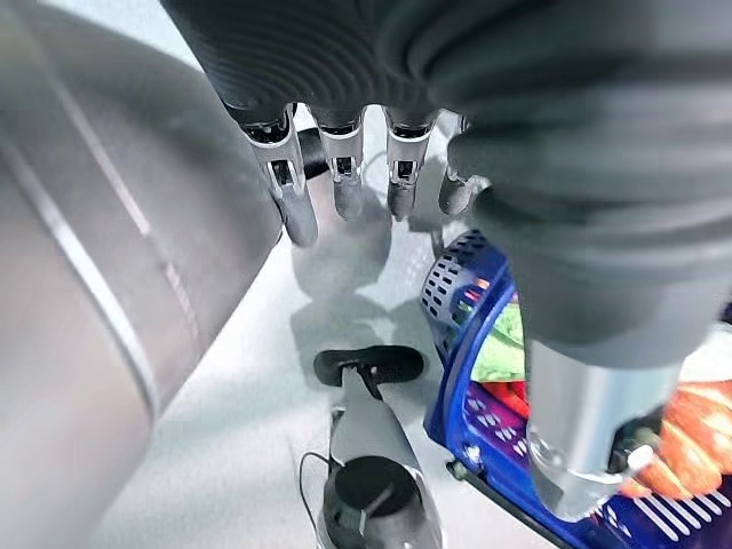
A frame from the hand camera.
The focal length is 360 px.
Pixel (x=398, y=252) — depth?
A. 51.4 inches B. 24.3 inches
B
Pixel (x=272, y=476) — depth?
A. 70.3 inches B. 40.8 inches C. 23.7 inches
C
Pixel (x=344, y=321) — depth?
A. 24.8 inches B. 15.2 inches
A
Pixel (x=408, y=92) — depth?
A. 2.9 inches B. 5.9 inches
A
Pixel (x=295, y=71) — depth?
A. 2.8 inches B. 5.4 inches
A
